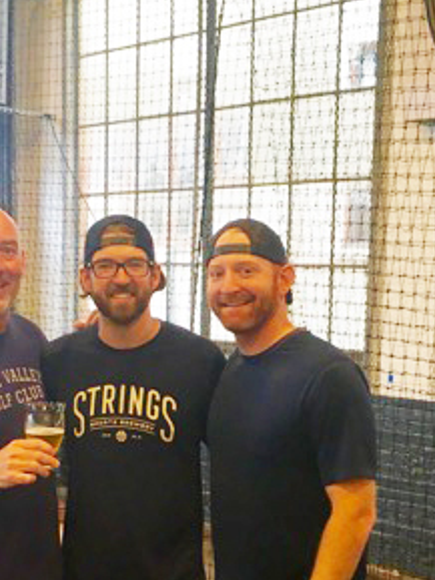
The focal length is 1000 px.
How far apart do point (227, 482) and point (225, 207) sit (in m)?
4.23

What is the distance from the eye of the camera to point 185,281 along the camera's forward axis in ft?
21.1

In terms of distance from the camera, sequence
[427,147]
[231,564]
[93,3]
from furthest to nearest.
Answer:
[93,3]
[427,147]
[231,564]

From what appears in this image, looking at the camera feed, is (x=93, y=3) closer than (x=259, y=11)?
No

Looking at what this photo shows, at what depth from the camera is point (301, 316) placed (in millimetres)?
5575

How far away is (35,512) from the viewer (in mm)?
2097

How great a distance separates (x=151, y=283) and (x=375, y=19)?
3640mm

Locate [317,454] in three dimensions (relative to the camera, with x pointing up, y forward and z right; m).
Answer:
(-0.30, 1.79, 0.18)

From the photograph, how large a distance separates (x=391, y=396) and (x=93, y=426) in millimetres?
3277

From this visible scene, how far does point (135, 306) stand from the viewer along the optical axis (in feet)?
6.78

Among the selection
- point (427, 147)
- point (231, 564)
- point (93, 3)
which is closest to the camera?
point (231, 564)

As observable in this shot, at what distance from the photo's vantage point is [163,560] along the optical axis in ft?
6.65

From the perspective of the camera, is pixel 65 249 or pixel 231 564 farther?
pixel 65 249

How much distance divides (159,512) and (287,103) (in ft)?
13.4

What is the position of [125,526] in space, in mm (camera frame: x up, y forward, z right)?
(-488, 2027, -191)

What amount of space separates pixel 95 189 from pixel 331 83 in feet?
6.89

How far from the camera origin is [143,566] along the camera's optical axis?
2.01 metres

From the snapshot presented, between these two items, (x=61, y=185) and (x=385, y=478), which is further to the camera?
(x=61, y=185)

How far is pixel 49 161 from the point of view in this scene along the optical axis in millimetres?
7252

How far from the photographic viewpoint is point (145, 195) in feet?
21.9

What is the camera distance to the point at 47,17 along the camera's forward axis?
23.9ft

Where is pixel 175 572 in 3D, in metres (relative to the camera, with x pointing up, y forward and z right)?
(-0.59, 2.03, -0.09)

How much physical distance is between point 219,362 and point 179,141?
14.6ft
